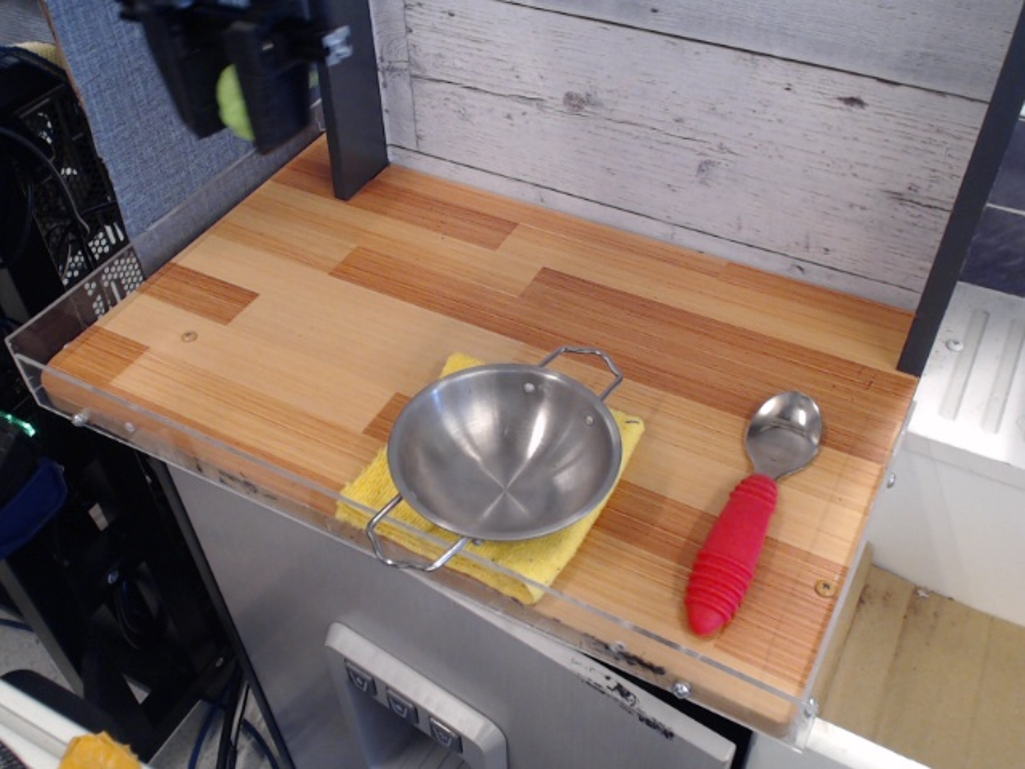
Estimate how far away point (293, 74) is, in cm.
36.1
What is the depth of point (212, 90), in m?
0.374
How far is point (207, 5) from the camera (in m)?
0.351
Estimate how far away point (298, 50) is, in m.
0.333
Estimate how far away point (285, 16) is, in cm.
33.7
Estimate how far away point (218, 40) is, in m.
0.350
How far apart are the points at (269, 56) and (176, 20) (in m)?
0.043
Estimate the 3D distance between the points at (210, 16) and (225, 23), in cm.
0.7
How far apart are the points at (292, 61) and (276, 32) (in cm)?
1.4
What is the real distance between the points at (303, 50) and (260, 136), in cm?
4.0
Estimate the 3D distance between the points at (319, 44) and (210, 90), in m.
0.070
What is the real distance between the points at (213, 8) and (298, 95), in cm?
4.1
